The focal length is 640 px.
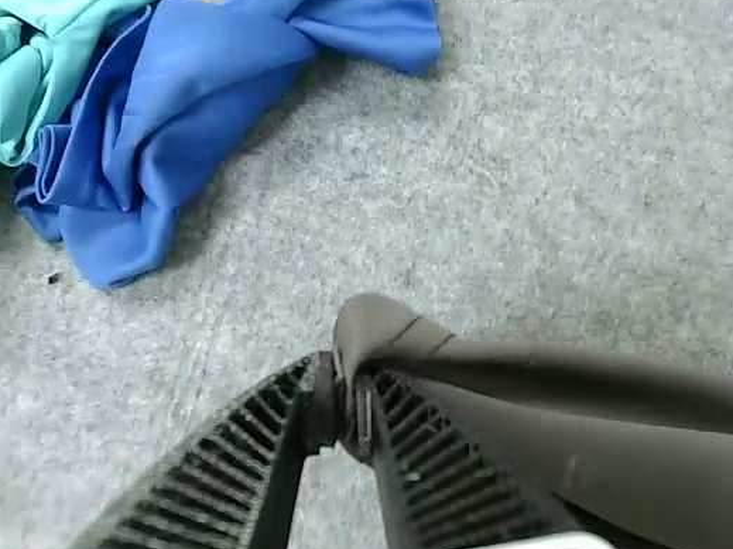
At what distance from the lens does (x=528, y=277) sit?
307mm

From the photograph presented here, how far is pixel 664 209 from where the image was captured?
31.3 centimetres

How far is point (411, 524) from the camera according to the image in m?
0.09

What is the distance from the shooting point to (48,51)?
27.5cm

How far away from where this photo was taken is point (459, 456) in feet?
0.32

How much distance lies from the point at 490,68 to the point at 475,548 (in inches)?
11.46

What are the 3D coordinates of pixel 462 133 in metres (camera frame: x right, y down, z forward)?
(0.049, -0.071, 0.324)

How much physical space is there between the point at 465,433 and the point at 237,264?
222 mm

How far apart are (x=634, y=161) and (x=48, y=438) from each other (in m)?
0.31

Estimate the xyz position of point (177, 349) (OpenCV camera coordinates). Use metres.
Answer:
(-0.089, 0.035, 0.301)

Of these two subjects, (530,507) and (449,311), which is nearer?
(530,507)

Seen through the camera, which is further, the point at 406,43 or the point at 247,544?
the point at 406,43

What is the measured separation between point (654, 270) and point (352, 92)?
0.566ft

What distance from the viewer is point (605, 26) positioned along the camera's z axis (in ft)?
1.10

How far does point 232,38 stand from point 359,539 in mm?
220

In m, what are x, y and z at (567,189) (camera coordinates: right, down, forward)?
(0.099, -0.042, 0.316)

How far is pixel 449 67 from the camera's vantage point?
33.3 cm

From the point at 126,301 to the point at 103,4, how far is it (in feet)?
0.44

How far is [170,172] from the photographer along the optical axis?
274 mm

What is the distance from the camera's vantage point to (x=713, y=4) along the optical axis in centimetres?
33.7

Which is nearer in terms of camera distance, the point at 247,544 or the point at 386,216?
the point at 247,544
